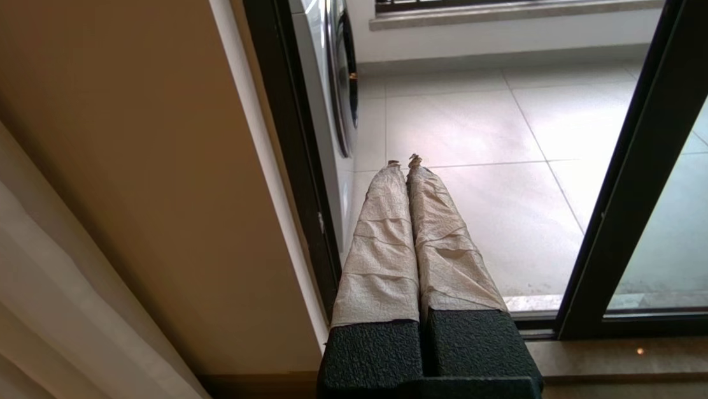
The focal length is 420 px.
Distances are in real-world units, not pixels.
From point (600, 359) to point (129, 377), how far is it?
1.00m

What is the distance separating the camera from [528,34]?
6.757ft

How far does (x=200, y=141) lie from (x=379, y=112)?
59.25 inches

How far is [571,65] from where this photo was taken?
2.01 meters

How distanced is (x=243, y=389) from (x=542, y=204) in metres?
1.10

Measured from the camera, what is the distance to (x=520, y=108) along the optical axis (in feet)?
5.98

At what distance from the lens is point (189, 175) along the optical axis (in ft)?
1.79

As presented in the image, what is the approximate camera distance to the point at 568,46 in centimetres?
205.7

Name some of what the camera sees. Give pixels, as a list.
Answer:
- washing machine (337,62)

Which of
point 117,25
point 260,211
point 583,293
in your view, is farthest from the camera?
point 583,293

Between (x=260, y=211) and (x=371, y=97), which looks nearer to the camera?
(x=260, y=211)

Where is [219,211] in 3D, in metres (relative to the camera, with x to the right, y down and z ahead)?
(-0.189, 0.018, 0.592)

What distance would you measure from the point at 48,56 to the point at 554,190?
57.15 inches

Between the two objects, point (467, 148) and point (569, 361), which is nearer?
point (569, 361)

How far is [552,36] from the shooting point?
2.05 meters

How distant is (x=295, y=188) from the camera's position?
671mm

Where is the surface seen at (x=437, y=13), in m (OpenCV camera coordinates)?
(0.420, -0.925, 2.053)

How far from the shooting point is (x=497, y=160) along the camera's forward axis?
160.6 cm
